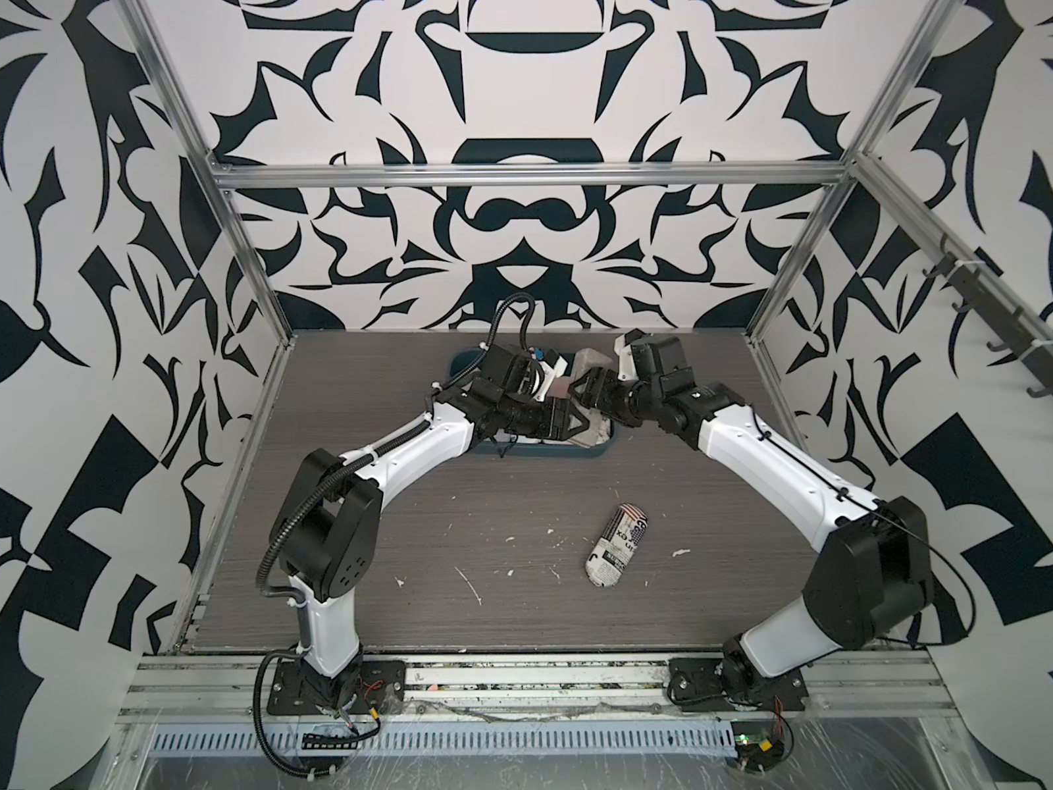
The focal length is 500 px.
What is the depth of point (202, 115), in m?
0.872
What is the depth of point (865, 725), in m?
0.728
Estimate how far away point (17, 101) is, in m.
0.577
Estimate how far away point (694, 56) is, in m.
0.810
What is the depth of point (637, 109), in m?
0.875
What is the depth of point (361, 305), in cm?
121.0
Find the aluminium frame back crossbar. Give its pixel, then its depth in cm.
(221, 174), 92.9 cm
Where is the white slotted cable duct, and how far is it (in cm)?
(496, 738), 71.8 cm
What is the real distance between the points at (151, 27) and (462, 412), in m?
0.770
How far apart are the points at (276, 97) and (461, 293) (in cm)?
52.3
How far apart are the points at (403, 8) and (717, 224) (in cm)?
71.4
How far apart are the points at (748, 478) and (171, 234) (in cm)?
96.2
